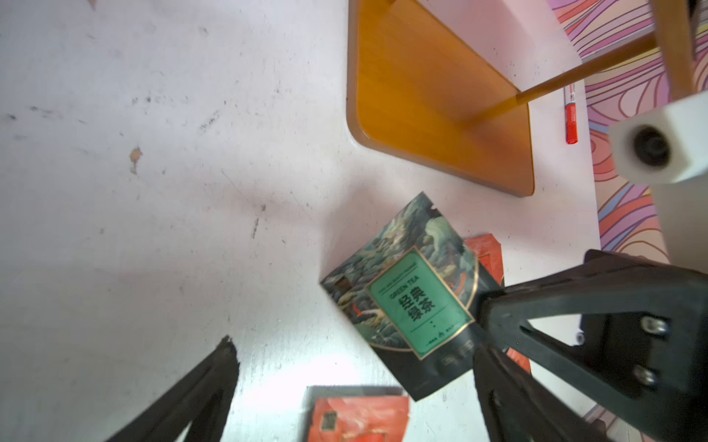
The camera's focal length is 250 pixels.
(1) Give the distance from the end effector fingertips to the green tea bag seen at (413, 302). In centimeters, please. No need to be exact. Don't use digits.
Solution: Six centimetres
